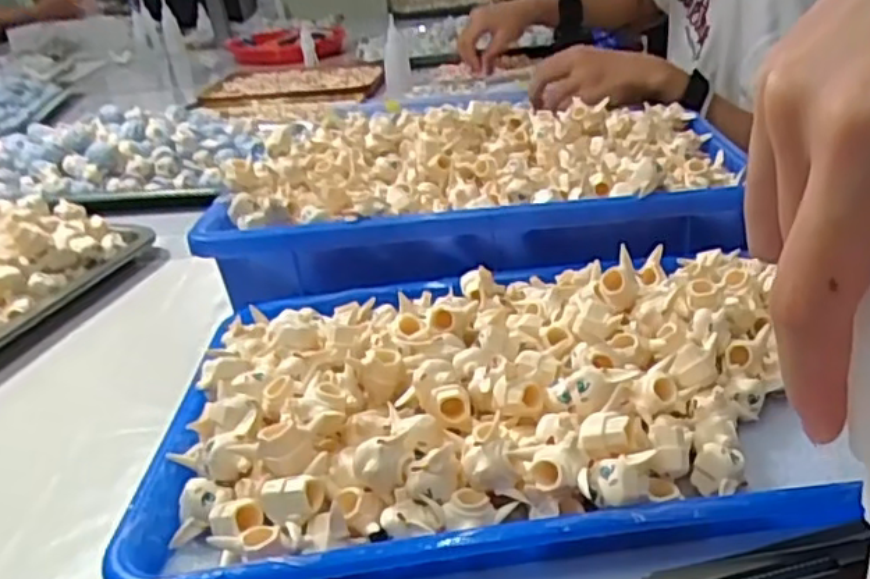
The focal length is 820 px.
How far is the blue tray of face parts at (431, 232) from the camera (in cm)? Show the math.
Endpoints: (195, 253), (744, 173)
Actual size ≈ 40.5 cm
Size in pixels = √((744 − 195)² + (253 − 173)²) = 555 px
Depth = focal length × actual size ÷ size in pixels = 820 × 40.5 ÷ 555 = 59.8 cm
